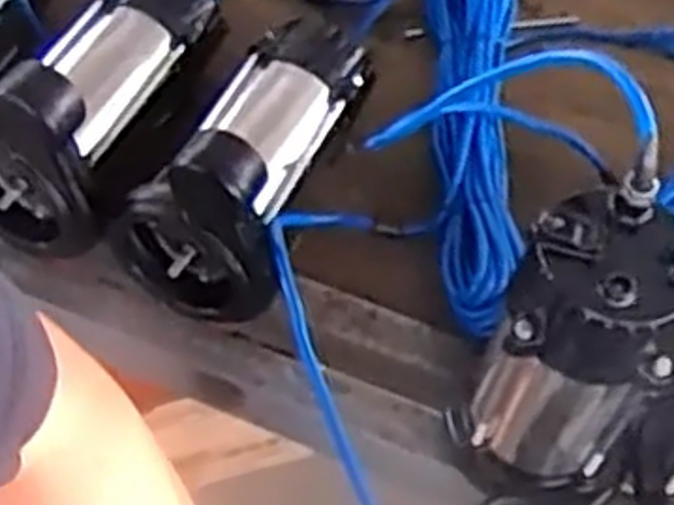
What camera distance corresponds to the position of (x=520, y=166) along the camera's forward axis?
93.2 cm

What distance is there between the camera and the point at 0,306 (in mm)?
395

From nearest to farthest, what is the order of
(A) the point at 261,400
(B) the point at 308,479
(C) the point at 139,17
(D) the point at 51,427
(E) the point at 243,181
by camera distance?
(D) the point at 51,427 < (E) the point at 243,181 < (A) the point at 261,400 < (C) the point at 139,17 < (B) the point at 308,479

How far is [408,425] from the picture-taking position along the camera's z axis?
31.57 inches

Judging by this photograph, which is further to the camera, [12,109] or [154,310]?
[154,310]

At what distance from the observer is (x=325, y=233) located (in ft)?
2.892

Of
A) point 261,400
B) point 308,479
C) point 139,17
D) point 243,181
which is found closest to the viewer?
point 243,181

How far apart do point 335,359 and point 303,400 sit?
0.044 meters

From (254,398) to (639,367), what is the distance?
11.53 inches

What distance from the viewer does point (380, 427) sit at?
804 mm

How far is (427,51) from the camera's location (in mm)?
998

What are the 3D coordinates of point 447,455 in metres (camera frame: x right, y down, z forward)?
(0.075, 0.138, 0.790)

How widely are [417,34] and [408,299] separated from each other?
25.9cm

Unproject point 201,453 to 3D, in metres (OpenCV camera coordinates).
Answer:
(-0.182, 0.270, 1.548)

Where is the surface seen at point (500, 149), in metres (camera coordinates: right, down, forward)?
(0.124, -0.079, 0.885)

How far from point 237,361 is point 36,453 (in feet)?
1.321

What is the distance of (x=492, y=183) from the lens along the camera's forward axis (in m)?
0.880

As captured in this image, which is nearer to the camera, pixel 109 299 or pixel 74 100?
pixel 74 100

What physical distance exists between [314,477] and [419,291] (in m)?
0.809

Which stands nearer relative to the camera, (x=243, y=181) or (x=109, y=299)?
(x=243, y=181)

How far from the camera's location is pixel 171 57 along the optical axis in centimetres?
86.6

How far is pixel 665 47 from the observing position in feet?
3.274

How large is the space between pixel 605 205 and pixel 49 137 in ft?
1.169
